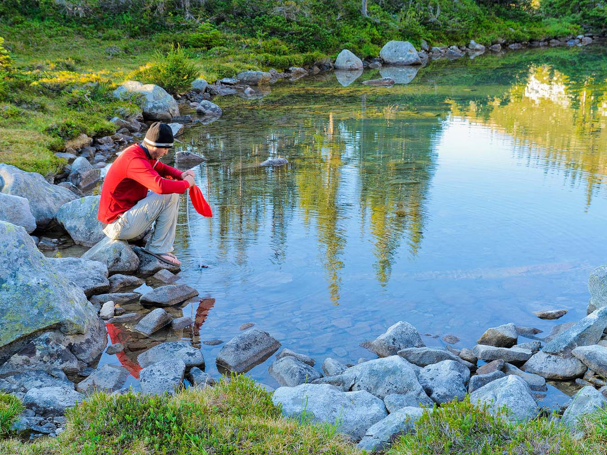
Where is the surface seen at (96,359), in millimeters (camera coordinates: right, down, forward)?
(-2391, 1530, 6243)

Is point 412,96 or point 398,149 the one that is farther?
point 412,96

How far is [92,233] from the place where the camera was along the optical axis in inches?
376

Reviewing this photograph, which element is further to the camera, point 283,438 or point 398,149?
point 398,149

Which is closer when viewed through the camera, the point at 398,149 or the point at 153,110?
the point at 398,149

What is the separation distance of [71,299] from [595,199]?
35.6ft

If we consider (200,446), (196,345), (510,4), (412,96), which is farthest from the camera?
(510,4)

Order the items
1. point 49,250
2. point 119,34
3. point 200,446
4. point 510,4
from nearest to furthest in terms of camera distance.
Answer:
point 200,446 → point 49,250 → point 119,34 → point 510,4

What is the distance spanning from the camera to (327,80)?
109 feet

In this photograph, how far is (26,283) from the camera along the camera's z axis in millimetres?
5626

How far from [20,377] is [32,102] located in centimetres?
1523

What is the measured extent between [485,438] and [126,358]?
13.5 ft

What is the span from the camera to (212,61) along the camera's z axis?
33246 mm

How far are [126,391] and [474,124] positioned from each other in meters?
17.3

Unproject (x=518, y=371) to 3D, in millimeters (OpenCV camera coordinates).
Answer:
(2379, 1593, 6004)

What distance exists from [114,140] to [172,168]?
9892mm

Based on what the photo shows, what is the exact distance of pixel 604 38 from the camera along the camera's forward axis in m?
61.1

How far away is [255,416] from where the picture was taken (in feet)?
14.9

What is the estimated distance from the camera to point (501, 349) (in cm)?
624

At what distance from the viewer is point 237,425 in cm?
433

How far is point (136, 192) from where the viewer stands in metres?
8.62

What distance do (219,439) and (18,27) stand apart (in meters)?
37.9

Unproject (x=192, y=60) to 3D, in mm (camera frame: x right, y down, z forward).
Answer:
(-6796, -10169, 32926)
